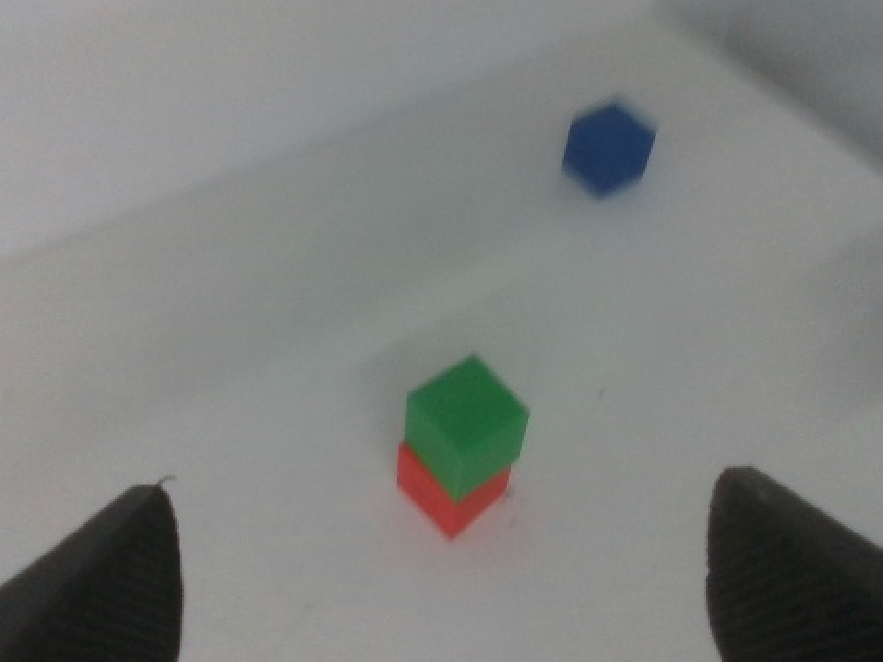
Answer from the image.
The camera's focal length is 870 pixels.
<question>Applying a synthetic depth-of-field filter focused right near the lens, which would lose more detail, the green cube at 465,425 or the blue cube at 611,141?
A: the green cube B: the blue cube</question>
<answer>B</answer>
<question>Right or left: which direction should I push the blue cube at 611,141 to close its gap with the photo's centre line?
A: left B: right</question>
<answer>A</answer>
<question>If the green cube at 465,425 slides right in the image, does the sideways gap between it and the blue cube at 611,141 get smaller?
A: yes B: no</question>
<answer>A</answer>
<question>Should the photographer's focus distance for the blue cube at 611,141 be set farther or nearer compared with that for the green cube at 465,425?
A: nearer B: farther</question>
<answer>B</answer>
